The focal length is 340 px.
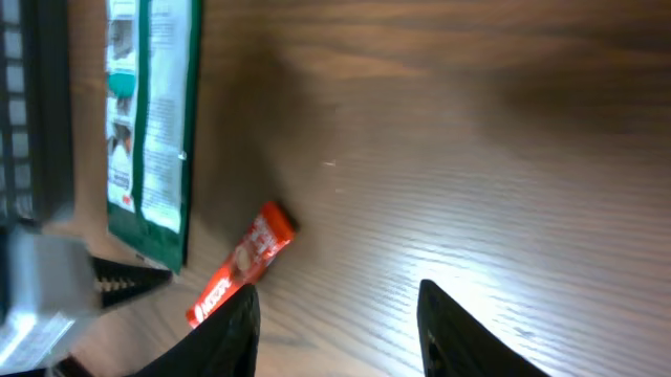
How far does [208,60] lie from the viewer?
10.69 inches

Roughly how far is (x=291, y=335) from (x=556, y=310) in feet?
0.559

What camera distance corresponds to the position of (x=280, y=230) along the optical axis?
234 millimetres

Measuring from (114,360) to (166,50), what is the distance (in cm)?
38.4

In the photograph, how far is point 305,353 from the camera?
0.794 ft

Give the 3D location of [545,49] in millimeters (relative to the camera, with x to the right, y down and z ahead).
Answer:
(93, -60, 147)

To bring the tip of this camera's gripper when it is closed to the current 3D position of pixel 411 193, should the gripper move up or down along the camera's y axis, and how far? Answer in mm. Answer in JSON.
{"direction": "up", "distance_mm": 31}

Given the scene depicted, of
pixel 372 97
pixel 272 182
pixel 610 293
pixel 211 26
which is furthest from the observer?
pixel 211 26

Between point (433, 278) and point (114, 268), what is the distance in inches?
7.84

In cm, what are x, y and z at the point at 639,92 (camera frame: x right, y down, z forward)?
(12.0, -3.7, 13.2)

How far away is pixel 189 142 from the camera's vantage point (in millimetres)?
289

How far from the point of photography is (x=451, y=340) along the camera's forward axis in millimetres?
70

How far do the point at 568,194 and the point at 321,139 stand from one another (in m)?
0.135

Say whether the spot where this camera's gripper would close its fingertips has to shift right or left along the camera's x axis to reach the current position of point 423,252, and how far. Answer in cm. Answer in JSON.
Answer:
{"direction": "right", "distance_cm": 5.0}

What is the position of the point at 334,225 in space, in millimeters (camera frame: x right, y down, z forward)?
(2, 25, 218)

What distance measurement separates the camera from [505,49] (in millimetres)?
156

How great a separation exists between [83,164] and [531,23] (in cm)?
48.2

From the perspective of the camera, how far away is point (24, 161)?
0.387 m

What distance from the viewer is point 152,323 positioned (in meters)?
0.359

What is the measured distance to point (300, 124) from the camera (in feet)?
0.741

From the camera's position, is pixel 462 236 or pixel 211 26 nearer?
pixel 462 236

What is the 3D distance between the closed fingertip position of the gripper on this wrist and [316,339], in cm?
15.9

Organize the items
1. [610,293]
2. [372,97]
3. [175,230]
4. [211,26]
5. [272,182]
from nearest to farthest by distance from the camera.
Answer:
[610,293]
[372,97]
[272,182]
[211,26]
[175,230]

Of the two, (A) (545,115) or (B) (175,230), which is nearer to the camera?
(A) (545,115)

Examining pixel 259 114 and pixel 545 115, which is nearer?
pixel 545 115

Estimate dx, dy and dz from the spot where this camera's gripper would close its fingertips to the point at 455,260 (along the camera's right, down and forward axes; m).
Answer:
(0.065, 0.003, 0.083)

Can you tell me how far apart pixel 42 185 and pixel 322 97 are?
397mm
